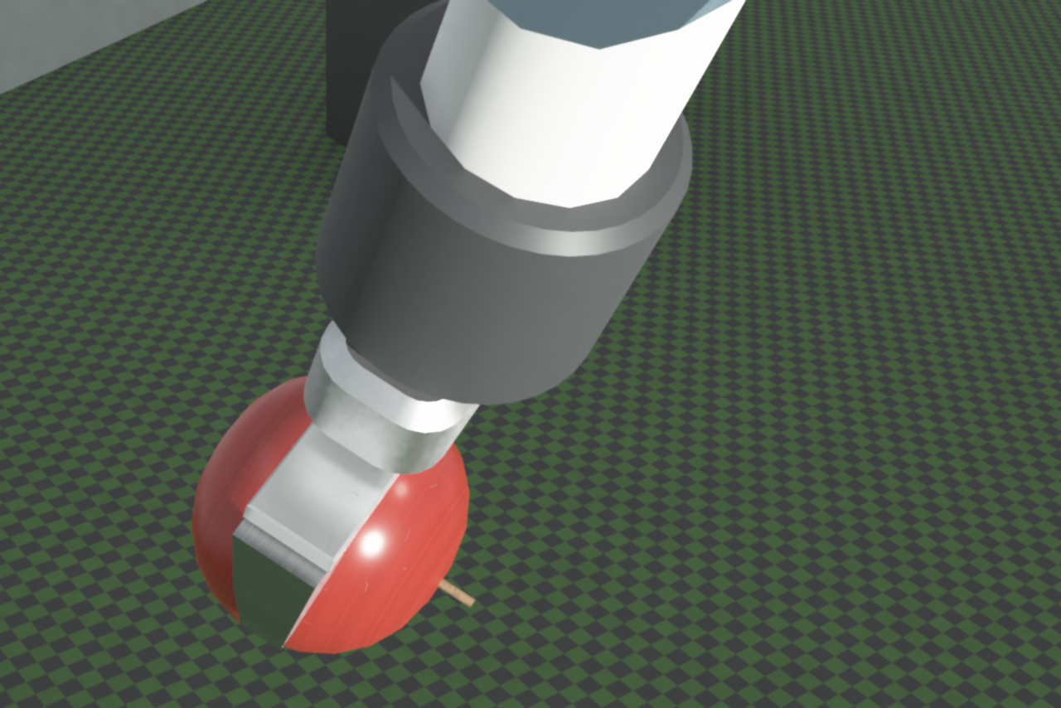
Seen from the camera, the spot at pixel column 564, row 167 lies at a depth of 0.28m.
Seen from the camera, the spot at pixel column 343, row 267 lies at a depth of 0.31m.
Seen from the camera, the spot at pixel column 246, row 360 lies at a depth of 2.64m.
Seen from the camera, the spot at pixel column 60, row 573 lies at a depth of 2.14m.
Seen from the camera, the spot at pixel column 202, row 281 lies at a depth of 2.86m.
